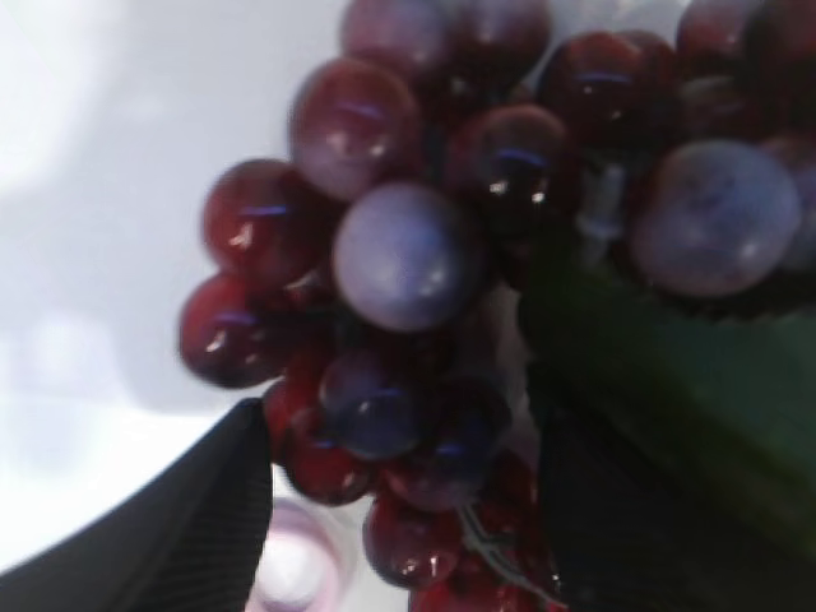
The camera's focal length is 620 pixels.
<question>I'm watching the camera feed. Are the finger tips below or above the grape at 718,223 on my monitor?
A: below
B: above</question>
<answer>A</answer>
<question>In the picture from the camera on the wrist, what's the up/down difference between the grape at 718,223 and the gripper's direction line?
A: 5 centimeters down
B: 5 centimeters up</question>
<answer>B</answer>
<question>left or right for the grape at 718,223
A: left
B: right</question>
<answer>B</answer>
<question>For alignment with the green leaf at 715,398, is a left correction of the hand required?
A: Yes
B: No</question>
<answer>B</answer>
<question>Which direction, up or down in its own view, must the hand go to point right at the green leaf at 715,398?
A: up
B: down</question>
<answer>A</answer>
